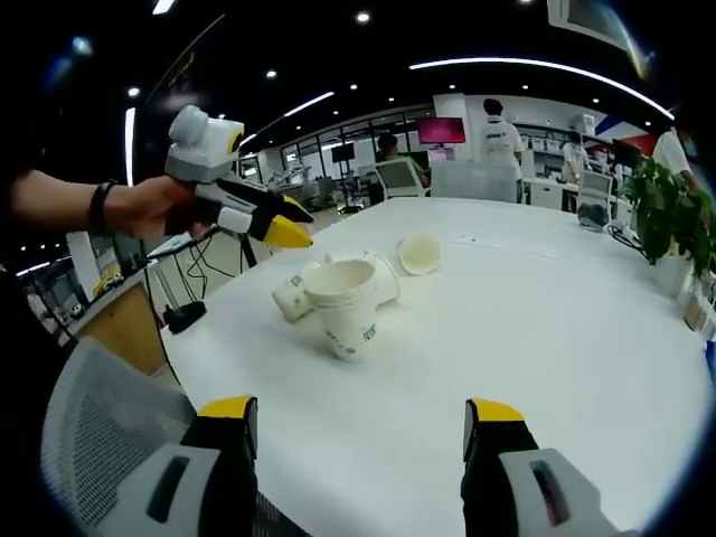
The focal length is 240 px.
point <446, 344> z-depth (centimetres): 26.1
far object point <347, 125> vs point <451, 148>: point <347, 125>
point <345, 330> distance from lens (centimetres): 23.3
point <417, 465> depth (centimetres): 14.5
